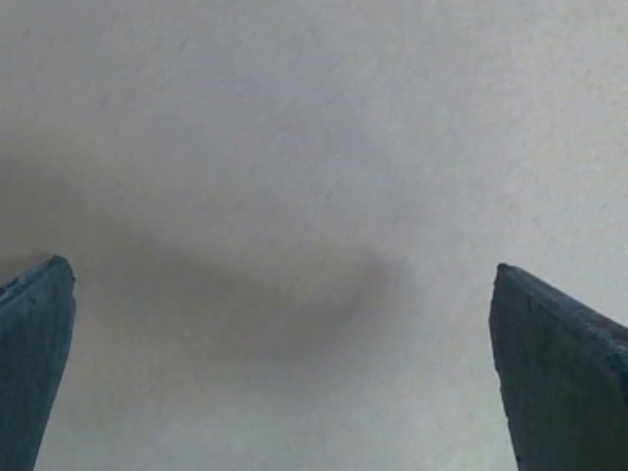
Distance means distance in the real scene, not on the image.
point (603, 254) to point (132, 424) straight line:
13.1 centimeters
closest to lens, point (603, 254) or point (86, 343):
point (86, 343)
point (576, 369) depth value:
10.9 centimeters
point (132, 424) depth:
16.9 centimeters
